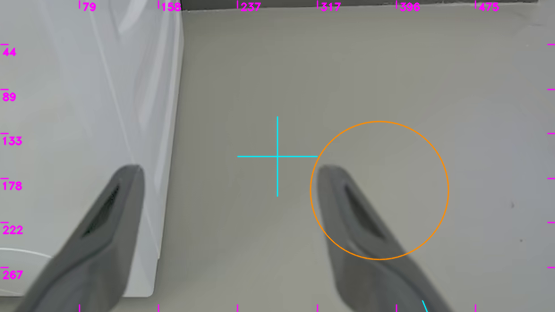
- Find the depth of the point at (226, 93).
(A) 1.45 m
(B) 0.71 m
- (B)
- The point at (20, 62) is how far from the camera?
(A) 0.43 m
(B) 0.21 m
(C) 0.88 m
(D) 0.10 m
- (B)
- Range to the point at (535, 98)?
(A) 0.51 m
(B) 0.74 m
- (B)
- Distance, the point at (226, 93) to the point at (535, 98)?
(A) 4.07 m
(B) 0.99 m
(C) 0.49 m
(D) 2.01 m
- (C)
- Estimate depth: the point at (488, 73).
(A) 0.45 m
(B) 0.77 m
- (B)
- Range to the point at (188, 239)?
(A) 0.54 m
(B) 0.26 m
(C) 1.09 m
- (A)
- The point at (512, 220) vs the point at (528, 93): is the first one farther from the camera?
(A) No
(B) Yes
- (A)
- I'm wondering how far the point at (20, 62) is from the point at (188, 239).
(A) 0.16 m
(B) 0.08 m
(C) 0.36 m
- (C)
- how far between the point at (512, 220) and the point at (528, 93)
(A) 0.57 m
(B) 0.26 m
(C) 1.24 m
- (B)
